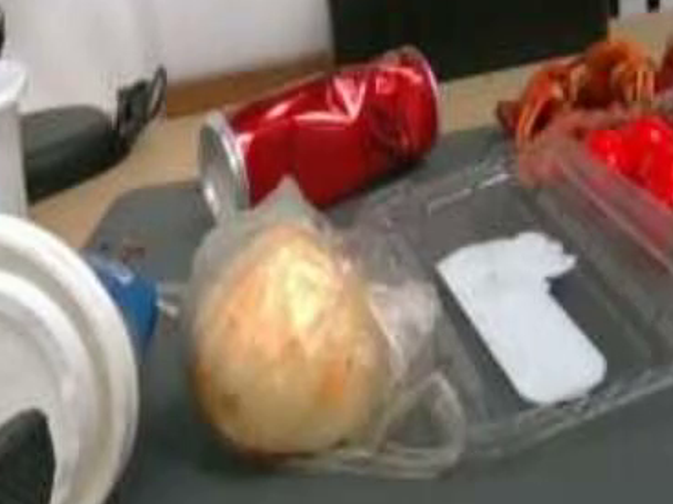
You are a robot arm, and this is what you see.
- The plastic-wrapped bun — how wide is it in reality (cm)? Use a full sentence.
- A grasp on the plastic-wrapped bun requires a jaw opening of about 6.9 cm.
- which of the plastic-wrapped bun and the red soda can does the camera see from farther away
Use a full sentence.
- Between the plastic-wrapped bun and the red soda can, the one lying at greater depth is the red soda can.
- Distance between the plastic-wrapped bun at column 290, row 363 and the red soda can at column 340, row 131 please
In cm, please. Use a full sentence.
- Taking depth into account, the plastic-wrapped bun at column 290, row 363 and the red soda can at column 340, row 131 are 23.4 cm apart.
